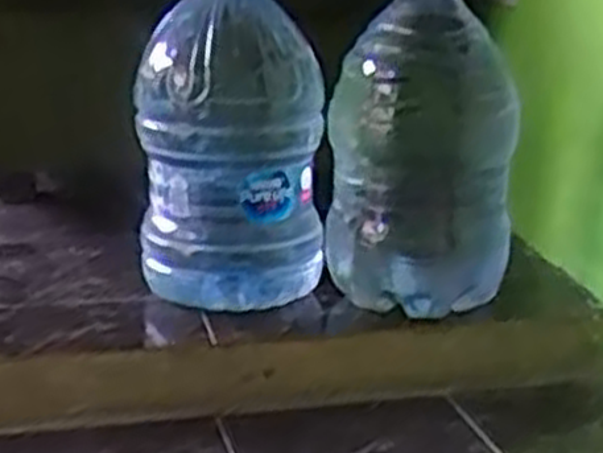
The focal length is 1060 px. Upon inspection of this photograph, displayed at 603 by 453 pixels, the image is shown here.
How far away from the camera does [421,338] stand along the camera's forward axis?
4.066ft

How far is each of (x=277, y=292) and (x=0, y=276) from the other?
0.363m

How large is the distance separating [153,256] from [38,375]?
212mm

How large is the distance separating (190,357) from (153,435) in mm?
108

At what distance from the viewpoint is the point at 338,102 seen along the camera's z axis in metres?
1.274

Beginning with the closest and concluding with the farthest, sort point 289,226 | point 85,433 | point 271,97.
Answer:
1. point 85,433
2. point 271,97
3. point 289,226

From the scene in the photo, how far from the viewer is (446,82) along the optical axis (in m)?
1.219

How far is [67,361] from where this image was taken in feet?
3.939

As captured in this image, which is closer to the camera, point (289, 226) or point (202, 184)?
point (202, 184)

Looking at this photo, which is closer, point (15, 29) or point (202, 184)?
point (202, 184)

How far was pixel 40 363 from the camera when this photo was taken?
47.05 inches

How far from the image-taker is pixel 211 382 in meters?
1.204

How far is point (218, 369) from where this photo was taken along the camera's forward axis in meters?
1.209

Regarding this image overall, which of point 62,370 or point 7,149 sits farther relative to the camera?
point 7,149

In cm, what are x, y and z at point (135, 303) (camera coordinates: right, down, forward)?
(-21.3, 9.9, 136.9)

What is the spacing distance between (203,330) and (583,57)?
0.584 metres

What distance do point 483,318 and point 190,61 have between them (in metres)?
0.453

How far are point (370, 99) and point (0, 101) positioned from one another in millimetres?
540

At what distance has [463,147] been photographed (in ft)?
4.006

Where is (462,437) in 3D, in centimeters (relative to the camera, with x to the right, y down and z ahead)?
(18.0, 23.6, 116.8)

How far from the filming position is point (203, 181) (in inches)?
49.35

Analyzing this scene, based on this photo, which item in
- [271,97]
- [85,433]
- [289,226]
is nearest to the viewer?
[85,433]

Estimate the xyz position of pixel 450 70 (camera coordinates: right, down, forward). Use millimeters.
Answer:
(171, -178, 1212)
